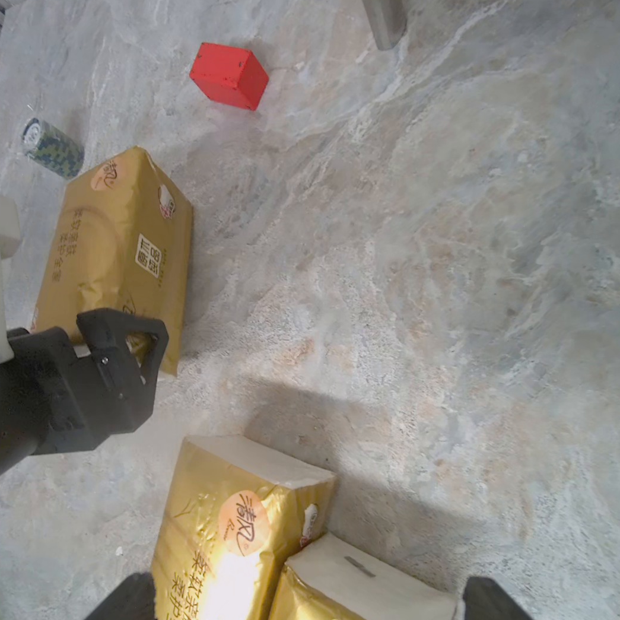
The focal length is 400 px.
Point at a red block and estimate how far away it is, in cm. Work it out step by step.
Location: (226, 73)
Edges: (193, 64), (265, 85)
Span in pixels = sqrt((265 - 193)^2 + (85 - 64)^2) = 75 px
Real span ≈ 6.5 cm
Depth = focal length * real span / span in pixels = 400 * 6.5 / 75 = 34.7 cm
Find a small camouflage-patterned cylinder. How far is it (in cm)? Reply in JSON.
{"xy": [53, 149], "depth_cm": 42.7}
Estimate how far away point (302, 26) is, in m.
0.333
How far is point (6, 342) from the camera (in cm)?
22.6
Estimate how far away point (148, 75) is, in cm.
41.7
